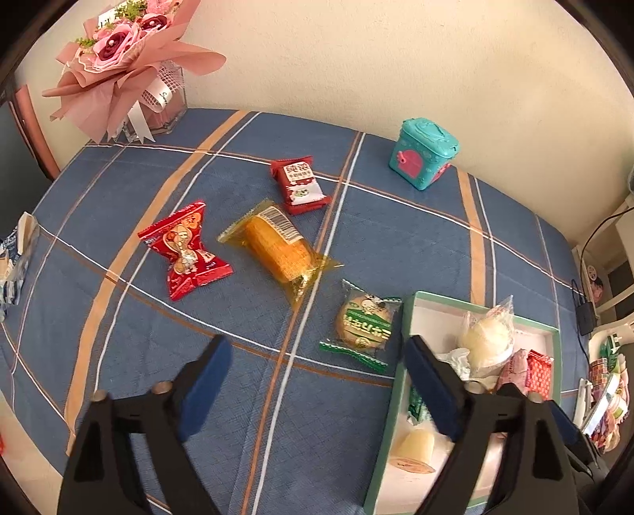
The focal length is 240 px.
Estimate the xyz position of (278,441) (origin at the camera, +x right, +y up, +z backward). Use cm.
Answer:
(-3.3, -15.0, -17.7)

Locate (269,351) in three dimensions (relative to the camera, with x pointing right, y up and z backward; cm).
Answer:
(-4.3, -7.3, -21.4)

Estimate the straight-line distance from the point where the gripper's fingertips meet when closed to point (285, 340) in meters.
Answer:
0.098

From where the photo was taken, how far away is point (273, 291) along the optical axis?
0.785 feet

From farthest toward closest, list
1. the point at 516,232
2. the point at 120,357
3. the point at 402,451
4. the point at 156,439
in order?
1. the point at 516,232
2. the point at 120,357
3. the point at 402,451
4. the point at 156,439

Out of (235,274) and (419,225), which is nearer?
(235,274)

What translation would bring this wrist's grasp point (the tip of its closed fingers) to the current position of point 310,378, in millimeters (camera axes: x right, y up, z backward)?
(-5, -62, -76)

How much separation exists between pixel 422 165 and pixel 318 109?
9.52 inches

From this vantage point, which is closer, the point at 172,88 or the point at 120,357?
the point at 120,357

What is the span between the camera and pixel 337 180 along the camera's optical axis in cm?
31.2

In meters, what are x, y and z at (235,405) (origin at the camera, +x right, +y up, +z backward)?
(-0.072, -0.120, -0.187)

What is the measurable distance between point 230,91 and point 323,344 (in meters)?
0.509

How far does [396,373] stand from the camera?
0.211 metres

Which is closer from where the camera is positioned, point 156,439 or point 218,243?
point 156,439

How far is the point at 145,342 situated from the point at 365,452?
0.789 ft

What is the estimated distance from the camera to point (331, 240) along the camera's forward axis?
0.271 m

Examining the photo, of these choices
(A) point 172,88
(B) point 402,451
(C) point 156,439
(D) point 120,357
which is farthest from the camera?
(A) point 172,88

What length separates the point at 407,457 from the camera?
0.149 metres

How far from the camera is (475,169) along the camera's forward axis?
0.393m

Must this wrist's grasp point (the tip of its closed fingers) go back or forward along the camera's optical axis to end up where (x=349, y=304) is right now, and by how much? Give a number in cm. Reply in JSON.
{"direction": "forward", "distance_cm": 9.2}

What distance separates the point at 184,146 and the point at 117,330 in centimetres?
30.4

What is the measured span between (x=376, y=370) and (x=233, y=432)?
0.478ft

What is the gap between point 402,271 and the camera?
0.865ft

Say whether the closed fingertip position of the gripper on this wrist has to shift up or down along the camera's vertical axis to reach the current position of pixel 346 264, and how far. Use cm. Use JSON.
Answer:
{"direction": "up", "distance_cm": 4.3}

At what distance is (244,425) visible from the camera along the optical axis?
18.0cm

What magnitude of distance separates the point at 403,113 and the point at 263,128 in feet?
0.849

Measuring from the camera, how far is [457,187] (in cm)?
35.4
